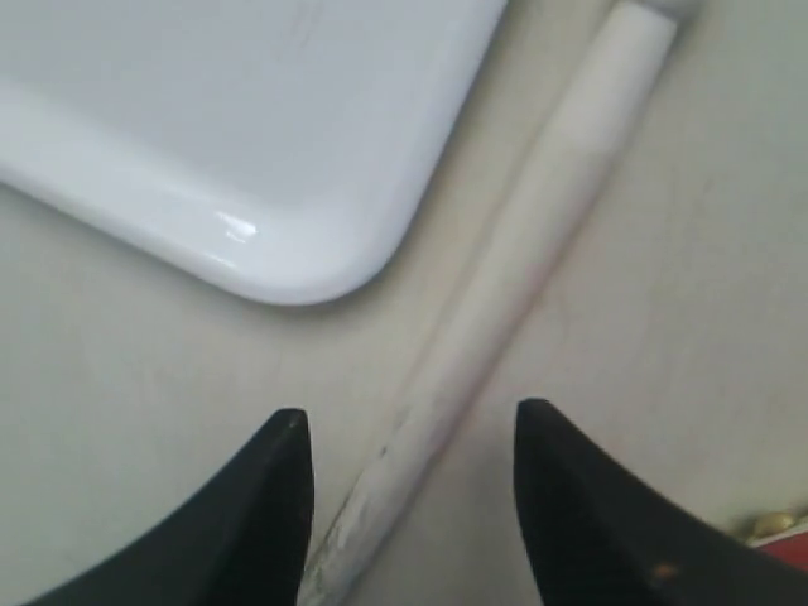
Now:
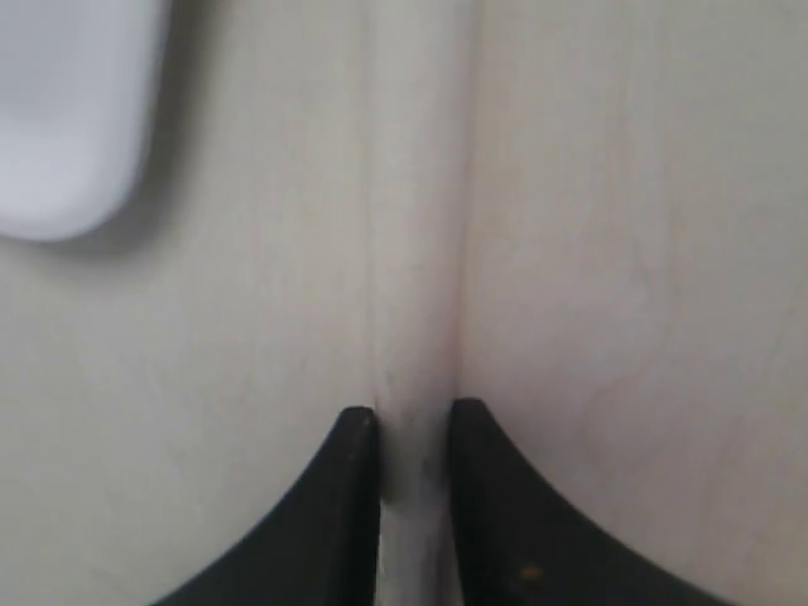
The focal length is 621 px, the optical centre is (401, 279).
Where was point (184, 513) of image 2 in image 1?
[158, 494]
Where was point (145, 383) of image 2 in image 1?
[140, 371]
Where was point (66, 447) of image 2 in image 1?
[57, 429]
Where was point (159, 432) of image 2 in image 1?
[146, 417]
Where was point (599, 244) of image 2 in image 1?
[512, 272]
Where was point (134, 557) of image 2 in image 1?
[104, 538]
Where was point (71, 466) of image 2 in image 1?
[58, 448]
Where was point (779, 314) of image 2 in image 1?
[638, 332]
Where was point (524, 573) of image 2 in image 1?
on the gripper
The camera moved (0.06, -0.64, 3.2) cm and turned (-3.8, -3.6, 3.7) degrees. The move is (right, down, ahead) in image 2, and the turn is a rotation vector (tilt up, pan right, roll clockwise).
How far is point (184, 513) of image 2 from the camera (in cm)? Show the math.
Same point in image 1: (158, 494)
Lens distortion: small
Corrected for the turn = (158, 494) rotated by (3.8, 3.6, -3.7) degrees = (219, 458)
Parallax in y = 458 − 513 = -55 px
Pixels from centre = 458 − 279 = 179 px
Depth = (focal length × move down − pixels from centre × move ahead) / parallax = (621 × (-0.64) − 179 × 3.2) / (-55) = (-397.44 − 572.8) / (-55) = -970.24 / (-55) = 17.6 cm
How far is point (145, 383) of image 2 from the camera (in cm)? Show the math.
Same point in image 1: (140, 371)
Lens distortion: small
Corrected for the turn = (140, 371) rotated by (3.8, 3.6, -3.7) degrees = (192, 342)
Parallax in x = 192 − 145 = 47 px
Pixels from centre = 192 − 401 = -209 px
Depth = (focal length × move right − pixels from centre × move ahead) / parallax = (621 × 0.06 − (-209) × 3.2) / 47 = (37.26 − (-668.8)) / 47 = 706.06 / 47 = 15.0 cm
